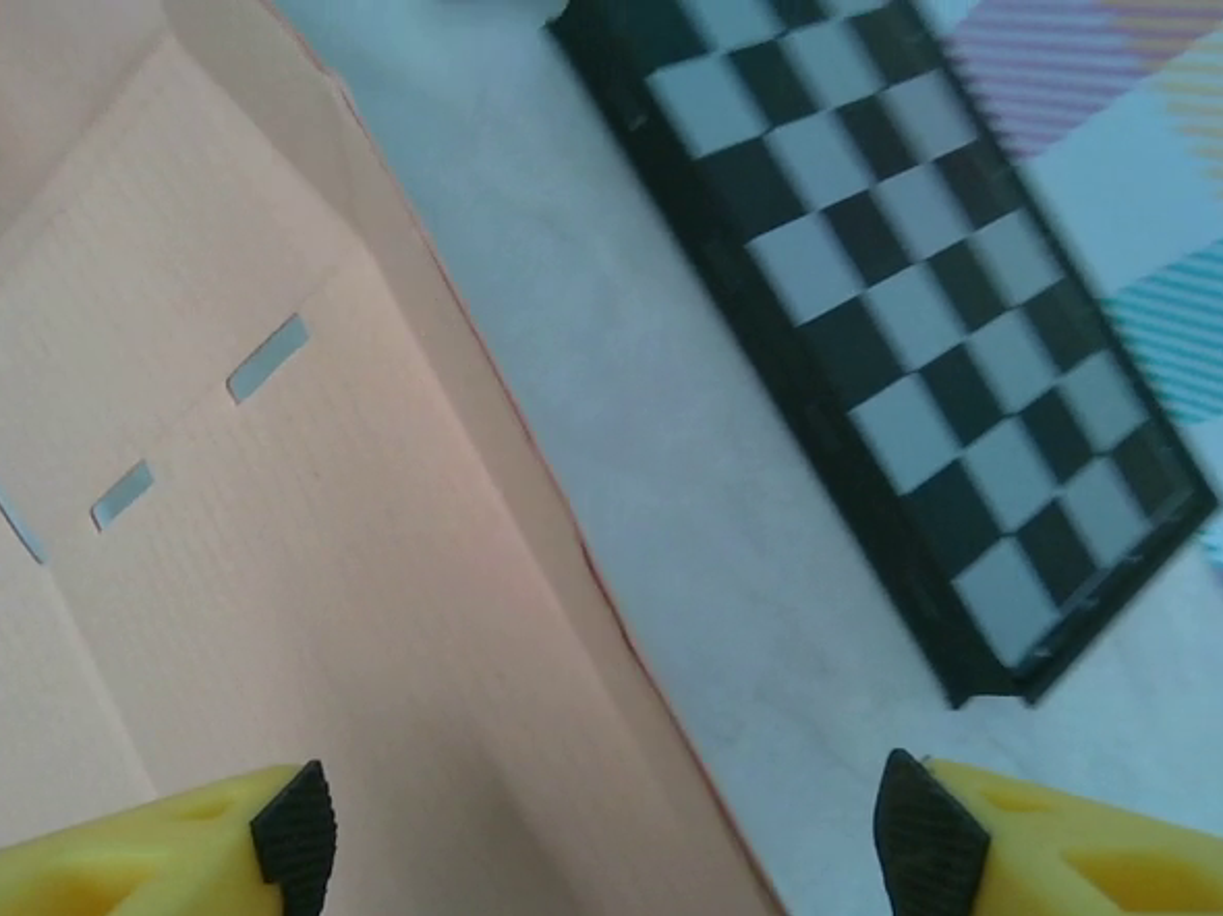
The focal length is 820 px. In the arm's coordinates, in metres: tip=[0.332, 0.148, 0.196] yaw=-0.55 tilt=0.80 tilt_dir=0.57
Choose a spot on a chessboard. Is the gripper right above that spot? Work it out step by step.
Chessboard: pixel (960, 392)
Spot straight below the gripper: (365, 743)
Gap right in the picture ≈ 0.236 m
Gap up in the picture ≈ 0.140 m
Picture right, in the arm's axes = (cos(yaw), sin(yaw)) = (cos(-0.55), sin(-0.55)) = (0.853, -0.523)
Picture up, in the arm's axes = (-sin(yaw), cos(yaw)) = (0.523, 0.853)
Move = gap right × picture right + gap up × picture up = 0.236 × (0.853, -0.523) + 0.140 × (0.523, 0.853) = (0.275, -0.004) m
Goal = tip + move = (0.332, 0.148) + (0.275, -0.004) = (0.607, 0.144) m
Distance to move = √(0.275² + (-0.004)²) = 0.275 m
Lined up (within 0.02 m)? 0.275 ≥ 0.02, so no
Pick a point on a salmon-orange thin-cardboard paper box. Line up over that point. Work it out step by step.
Salmon-orange thin-cardboard paper box: pixel (210, 579)
Spot straight below the gripper: (365, 743)
Gap right in the picture ≈ -0.047 m
Gap up in the picture ≈ 0.035 m
Picture right, in the arm's axes = (cos(yaw), sin(yaw)) = (cos(-0.55), sin(-0.55)) = (0.853, -0.523)
Picture up, in the arm's axes = (-sin(yaw), cos(yaw)) = (0.523, 0.853)
Move = gap right × picture right + gap up × picture up = -0.047 × (0.853, -0.523) + 0.035 × (0.523, 0.853) = (-0.022, 0.054) m
Goal = tip + move = (0.332, 0.148) + (-0.022, 0.054) = (0.310, 0.202) m
Distance to move = √((-0.022)² + 0.054²) = 0.058 m
Lined up to begin with (within 0.02 m)? 0.058 ≥ 0.02, so no
